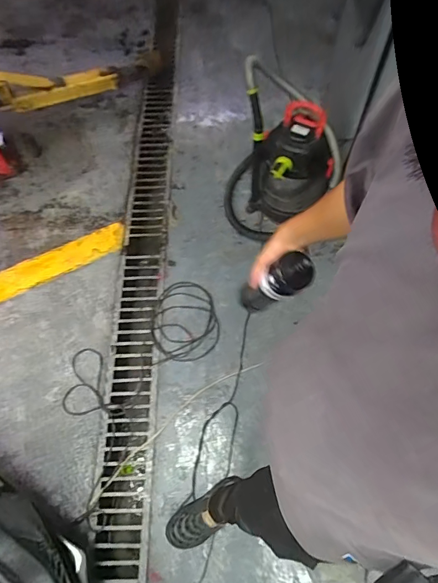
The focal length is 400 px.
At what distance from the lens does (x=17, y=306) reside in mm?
1774

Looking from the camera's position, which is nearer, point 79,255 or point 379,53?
point 379,53

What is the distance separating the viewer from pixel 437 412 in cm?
27.2

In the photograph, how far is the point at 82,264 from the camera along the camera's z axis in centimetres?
184.6

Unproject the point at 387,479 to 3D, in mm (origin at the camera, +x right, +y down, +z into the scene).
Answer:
(139, 156, 330)

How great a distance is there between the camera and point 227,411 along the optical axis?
1539 millimetres

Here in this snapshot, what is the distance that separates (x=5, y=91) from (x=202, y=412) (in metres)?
1.876

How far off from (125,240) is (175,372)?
2.254 ft

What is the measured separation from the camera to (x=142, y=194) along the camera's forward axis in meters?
1.989

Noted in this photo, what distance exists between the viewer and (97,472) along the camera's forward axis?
1.472 m

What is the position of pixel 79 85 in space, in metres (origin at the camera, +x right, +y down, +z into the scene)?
(-0.734, -1.083, 2.103)

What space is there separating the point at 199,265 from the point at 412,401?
1.504 metres

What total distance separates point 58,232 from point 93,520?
123.5 cm

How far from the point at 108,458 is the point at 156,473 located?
0.626 ft

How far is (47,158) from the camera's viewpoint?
2.107 m

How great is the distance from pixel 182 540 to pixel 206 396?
484mm

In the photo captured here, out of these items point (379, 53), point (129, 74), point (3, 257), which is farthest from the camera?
point (129, 74)

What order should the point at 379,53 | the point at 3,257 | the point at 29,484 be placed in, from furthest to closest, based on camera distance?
1. the point at 3,257
2. the point at 29,484
3. the point at 379,53

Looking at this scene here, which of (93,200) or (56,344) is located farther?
(93,200)

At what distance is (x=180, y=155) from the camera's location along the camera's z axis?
6.698 ft

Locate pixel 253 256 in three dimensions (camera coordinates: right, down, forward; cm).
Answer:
(14.9, -15.2, 175.6)

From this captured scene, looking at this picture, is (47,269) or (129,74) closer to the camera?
(47,269)

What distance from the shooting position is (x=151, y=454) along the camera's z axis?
149.7 cm
